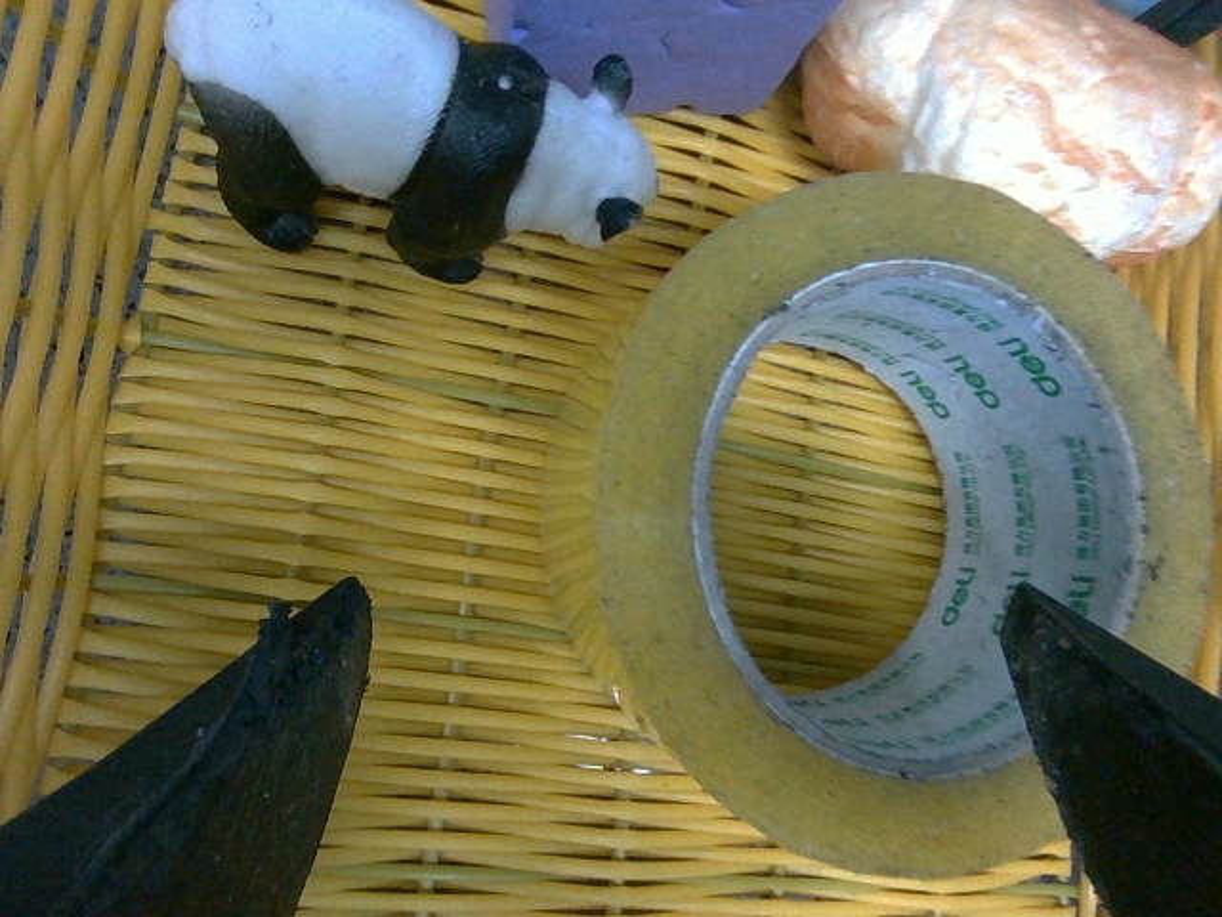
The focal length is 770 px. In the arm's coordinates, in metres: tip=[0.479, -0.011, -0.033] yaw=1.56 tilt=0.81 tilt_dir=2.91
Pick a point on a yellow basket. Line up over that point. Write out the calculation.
Yellow basket: pixel (298, 421)
Spot straight below the gripper: (676, 611)
Offset right in the picture ≈ -0.059 m
Offset up in the picture ≈ 0.036 m
Picture right, in the arm's axes = (cos(yaw), sin(yaw)) = (cos(1.56), sin(1.56)) = (0.011, 1.000)
Picture up, in the arm's axes = (-sin(yaw), cos(yaw)) = (-1.000, 0.011)
Move = offset right × picture right + offset up × picture up = -0.059 × (0.011, 1.000) + 0.036 × (-1.000, 0.011) = (-0.037, -0.059) m
New position = tip + move = (0.479, -0.011) + (-0.037, -0.059) = (0.442, -0.070) m
Distance to move = √((-0.037)² + (-0.059)²) = 0.070 m
Lined up to begin with (within 0.02 m)? 0.070 ≥ 0.02, so no
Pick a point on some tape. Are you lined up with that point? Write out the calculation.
Tape: pixel (1024, 358)
Spot straight below the gripper: (676, 611)
Offset right in the picture ≈ 0.065 m
Offset up in the picture ≈ 0.048 m
Picture right, in the arm's axes = (cos(yaw), sin(yaw)) = (cos(1.56), sin(1.56)) = (0.011, 1.000)
Picture up, in the arm's axes = (-sin(yaw), cos(yaw)) = (-1.000, 0.011)
Move = offset right × picture right + offset up × picture up = 0.065 × (0.011, 1.000) + 0.048 × (-1.000, 0.011) = (-0.047, 0.066) m
New position = tip + move = (0.479, -0.011) + (-0.047, 0.066) = (0.432, 0.055) m
Distance to move = √((-0.047)² + 0.066²) = 0.081 m
Lined up (within 0.02 m)? 0.081 ≥ 0.02, so no
